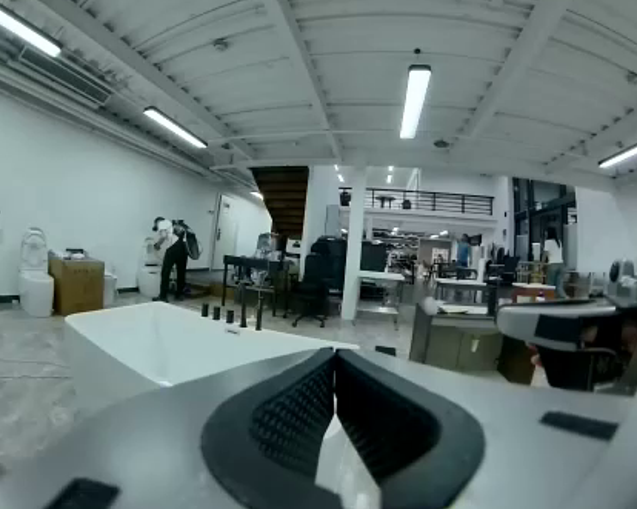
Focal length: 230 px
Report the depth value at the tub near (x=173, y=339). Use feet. Close to 4.9 ft.
